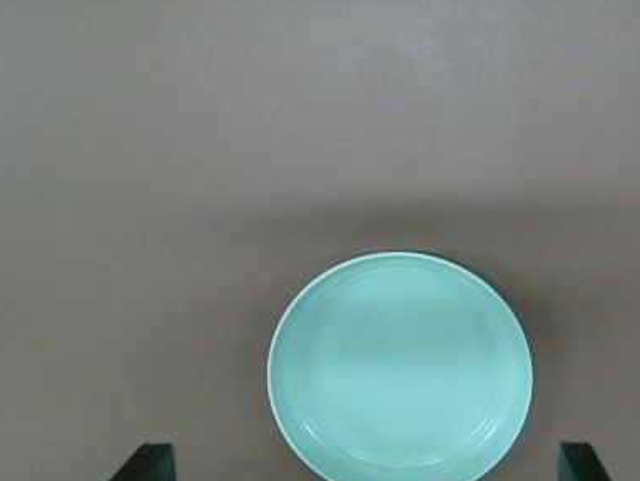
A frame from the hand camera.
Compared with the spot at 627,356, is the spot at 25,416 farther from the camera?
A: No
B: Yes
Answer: B: Yes
